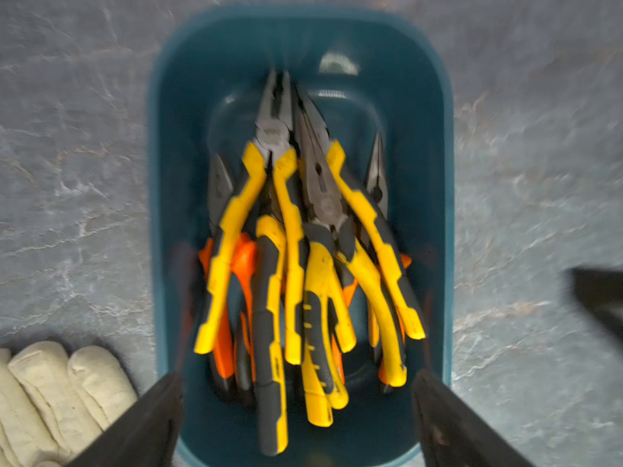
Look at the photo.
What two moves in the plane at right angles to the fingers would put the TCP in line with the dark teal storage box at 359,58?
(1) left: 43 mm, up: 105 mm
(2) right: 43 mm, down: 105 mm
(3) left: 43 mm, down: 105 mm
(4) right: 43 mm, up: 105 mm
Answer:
4
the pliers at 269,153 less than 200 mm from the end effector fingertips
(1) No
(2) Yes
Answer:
2
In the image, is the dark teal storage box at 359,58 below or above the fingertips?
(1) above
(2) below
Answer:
1
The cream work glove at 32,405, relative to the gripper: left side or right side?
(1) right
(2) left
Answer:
2
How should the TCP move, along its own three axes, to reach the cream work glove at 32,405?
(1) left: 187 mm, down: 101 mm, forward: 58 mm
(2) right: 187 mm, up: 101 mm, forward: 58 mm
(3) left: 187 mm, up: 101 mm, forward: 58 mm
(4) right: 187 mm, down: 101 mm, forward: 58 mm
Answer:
1
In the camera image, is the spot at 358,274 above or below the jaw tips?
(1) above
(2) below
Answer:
1
